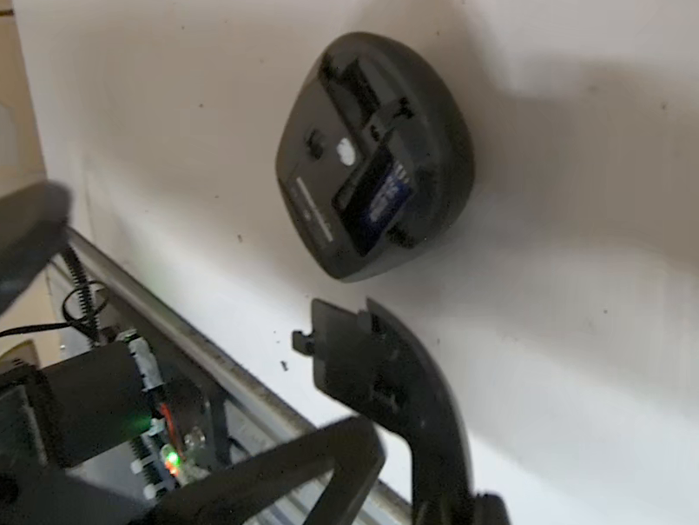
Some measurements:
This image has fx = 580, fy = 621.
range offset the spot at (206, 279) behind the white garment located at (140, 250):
white garment not found
distance camera to the spot at (491, 34):
14.2cm
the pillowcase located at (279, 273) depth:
not found
black mouse position in the image:
(372, 158)
